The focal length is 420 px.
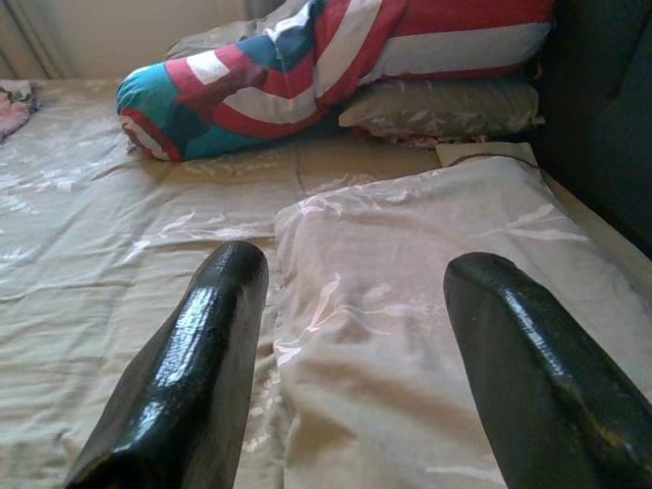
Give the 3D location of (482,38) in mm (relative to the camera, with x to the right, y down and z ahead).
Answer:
(276, -375, 724)

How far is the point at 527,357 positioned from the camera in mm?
67

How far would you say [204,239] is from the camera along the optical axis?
676mm

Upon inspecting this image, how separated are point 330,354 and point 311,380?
29 mm

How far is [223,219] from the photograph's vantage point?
0.716 metres

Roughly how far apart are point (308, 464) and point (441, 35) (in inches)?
27.85

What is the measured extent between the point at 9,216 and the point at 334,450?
73.1 centimetres

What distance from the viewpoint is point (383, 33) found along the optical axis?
0.711 m

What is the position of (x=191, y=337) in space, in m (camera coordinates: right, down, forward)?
(-0.021, 0.014, 0.063)

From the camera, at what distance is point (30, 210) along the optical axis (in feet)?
2.417

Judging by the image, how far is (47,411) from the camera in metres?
0.444

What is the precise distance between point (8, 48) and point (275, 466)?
1.455m

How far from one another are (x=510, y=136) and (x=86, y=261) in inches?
33.67

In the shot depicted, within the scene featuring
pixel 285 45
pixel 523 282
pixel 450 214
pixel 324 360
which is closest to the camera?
pixel 523 282

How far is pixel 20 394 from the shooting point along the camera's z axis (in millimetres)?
458

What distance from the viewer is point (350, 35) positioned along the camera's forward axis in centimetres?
72.2

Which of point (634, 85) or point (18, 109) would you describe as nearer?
point (634, 85)

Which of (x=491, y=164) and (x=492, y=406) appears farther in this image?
(x=491, y=164)

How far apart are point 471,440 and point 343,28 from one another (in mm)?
684

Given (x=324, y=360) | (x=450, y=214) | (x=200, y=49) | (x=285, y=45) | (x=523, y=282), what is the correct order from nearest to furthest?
(x=523, y=282) → (x=324, y=360) → (x=450, y=214) → (x=285, y=45) → (x=200, y=49)

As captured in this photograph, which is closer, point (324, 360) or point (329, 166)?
point (324, 360)

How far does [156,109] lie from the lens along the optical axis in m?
0.783

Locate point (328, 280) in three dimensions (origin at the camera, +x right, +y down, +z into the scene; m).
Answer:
(0.000, 0.038, 0.462)
